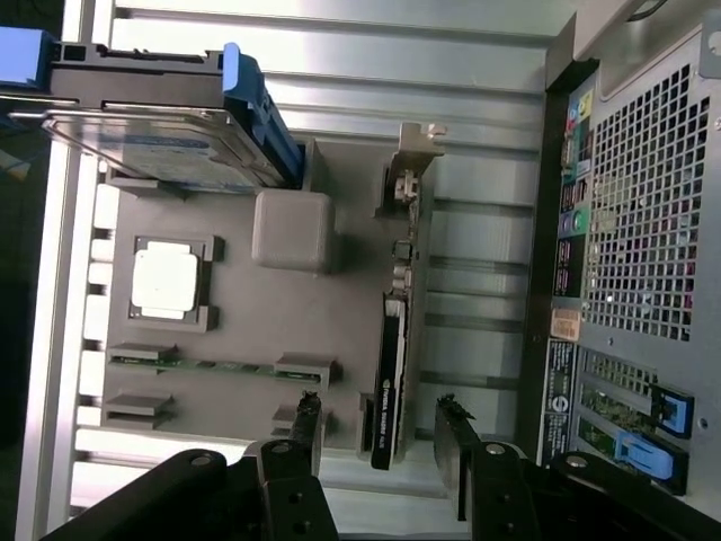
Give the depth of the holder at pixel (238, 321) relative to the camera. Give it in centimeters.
30.5 centimeters
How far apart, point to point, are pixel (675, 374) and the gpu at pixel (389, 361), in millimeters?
121 millimeters
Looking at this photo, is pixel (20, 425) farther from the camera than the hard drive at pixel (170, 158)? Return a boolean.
true
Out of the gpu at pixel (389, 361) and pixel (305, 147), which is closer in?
the gpu at pixel (389, 361)
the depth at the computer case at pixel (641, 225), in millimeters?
198 millimeters
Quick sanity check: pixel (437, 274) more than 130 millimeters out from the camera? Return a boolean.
true
